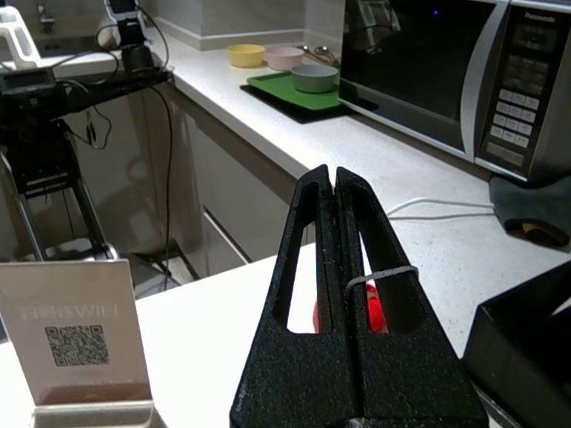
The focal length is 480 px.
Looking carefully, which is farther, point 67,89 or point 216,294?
point 67,89

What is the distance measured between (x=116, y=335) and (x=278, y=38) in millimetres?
1472

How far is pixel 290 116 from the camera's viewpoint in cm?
105.1

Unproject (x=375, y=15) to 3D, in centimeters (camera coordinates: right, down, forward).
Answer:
(16.8, -36.8, 88.3)

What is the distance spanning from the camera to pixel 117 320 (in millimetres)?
373

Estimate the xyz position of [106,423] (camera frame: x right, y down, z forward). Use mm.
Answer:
(-151, 178, 409)

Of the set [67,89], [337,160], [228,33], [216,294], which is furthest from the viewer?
[228,33]

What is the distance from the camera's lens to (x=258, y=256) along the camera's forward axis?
1203mm

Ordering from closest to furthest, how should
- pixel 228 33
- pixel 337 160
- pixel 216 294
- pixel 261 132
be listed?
pixel 216 294, pixel 337 160, pixel 261 132, pixel 228 33

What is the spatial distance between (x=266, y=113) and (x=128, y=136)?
81.4 cm

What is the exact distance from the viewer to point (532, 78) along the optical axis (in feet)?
2.199

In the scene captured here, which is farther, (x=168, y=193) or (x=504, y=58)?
(x=168, y=193)

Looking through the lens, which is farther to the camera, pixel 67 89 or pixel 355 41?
pixel 67 89

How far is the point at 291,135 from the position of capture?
0.957m

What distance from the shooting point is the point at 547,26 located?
24.96 inches

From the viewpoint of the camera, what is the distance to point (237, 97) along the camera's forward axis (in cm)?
116.2

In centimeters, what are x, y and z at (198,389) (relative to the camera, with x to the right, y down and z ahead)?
(-8.0, 16.1, 44.3)

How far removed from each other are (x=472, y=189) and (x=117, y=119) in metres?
1.270

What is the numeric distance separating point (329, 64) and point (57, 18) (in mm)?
1090

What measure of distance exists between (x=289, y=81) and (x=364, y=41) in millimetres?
319

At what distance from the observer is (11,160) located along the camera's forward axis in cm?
114.8

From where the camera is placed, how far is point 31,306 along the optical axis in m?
0.361

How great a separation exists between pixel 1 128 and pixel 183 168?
57.7 centimetres
